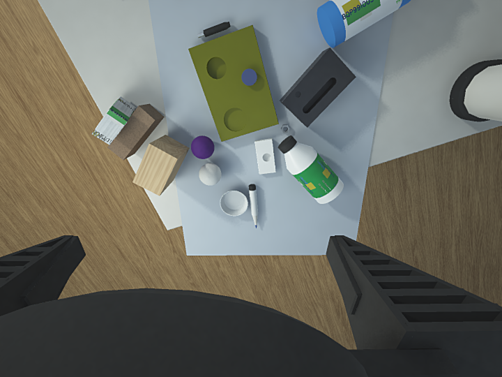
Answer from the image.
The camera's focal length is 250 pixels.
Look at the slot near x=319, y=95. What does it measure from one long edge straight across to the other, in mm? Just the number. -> 12
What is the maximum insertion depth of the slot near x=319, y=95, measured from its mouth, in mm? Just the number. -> 21
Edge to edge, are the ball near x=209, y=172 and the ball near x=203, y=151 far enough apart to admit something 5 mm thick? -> Yes.
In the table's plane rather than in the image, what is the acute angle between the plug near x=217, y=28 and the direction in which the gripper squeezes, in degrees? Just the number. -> 18
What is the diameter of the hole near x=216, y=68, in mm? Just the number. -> 31
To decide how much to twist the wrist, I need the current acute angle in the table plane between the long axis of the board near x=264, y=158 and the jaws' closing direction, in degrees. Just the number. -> 81
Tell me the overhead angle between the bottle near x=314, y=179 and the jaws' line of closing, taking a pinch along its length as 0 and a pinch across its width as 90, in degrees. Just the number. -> 46
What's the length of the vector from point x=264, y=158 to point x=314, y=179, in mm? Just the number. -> 98
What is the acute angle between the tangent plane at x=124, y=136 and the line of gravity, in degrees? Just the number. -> 90
